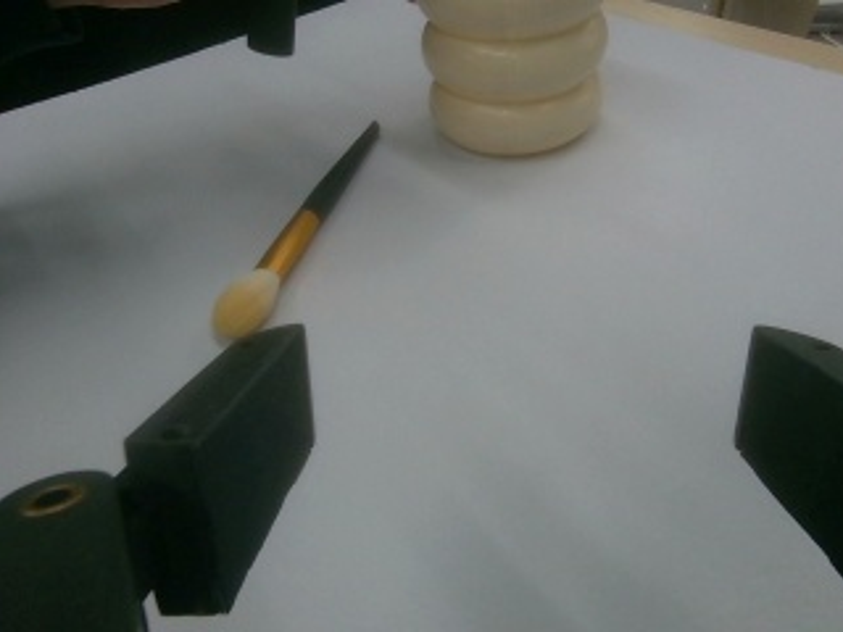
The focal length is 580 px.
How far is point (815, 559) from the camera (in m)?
0.165
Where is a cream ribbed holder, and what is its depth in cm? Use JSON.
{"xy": [512, 51], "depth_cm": 28.1}
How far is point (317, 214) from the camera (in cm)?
29.1
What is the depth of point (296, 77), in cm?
42.6
